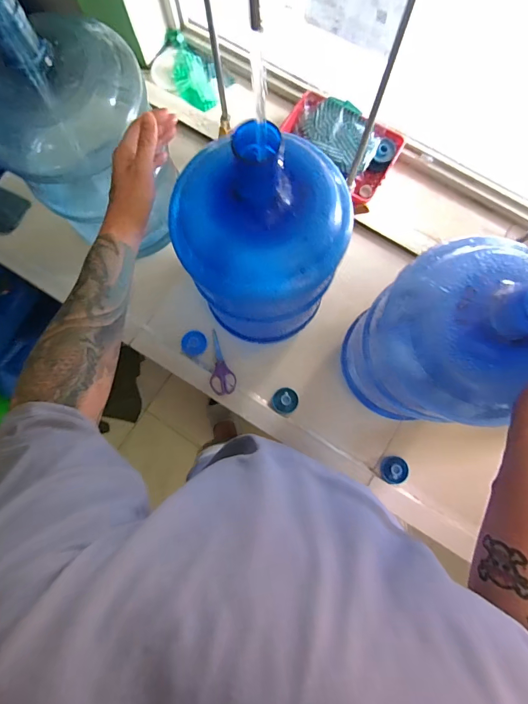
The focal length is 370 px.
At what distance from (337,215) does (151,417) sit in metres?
1.186

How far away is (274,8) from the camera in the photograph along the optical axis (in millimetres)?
764

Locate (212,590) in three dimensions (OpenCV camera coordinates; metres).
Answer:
(-0.028, 0.129, 0.201)

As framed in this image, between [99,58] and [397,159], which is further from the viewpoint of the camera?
[397,159]

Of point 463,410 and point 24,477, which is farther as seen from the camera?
point 463,410

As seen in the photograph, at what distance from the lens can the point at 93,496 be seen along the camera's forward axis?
269 millimetres

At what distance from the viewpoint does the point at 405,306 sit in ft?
1.568

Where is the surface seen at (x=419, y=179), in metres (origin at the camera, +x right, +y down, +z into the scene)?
(0.361, -0.400, 0.864)

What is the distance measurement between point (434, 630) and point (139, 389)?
1348mm

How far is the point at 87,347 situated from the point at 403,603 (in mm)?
351

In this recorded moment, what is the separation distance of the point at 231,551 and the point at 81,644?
9.3 cm

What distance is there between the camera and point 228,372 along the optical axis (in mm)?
809

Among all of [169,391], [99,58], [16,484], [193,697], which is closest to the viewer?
[193,697]

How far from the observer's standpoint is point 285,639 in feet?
0.607

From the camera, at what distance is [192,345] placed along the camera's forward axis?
832 millimetres

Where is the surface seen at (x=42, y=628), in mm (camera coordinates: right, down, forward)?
(-95, 118, 159)

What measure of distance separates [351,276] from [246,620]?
760 millimetres

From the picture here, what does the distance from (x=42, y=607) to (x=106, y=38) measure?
71.1 cm

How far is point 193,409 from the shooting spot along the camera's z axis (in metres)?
1.507

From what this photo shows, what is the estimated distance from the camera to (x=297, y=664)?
0.174m

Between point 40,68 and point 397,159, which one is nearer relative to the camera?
point 40,68

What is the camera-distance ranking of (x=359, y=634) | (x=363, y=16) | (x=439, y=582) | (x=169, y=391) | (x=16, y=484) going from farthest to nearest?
(x=169, y=391)
(x=363, y=16)
(x=439, y=582)
(x=16, y=484)
(x=359, y=634)

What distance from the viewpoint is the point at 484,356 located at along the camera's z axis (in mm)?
445
